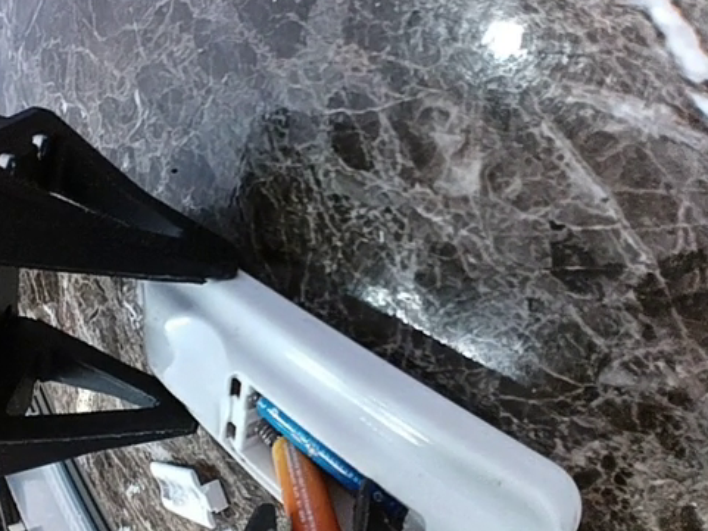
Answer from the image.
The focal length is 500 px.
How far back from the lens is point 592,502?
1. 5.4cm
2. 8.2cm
2
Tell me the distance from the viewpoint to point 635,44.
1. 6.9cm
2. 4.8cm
1
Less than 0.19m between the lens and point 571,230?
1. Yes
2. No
1
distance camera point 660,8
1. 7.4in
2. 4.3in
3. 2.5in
3
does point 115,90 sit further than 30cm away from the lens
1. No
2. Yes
1
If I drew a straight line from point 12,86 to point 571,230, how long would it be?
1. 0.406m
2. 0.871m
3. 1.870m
1
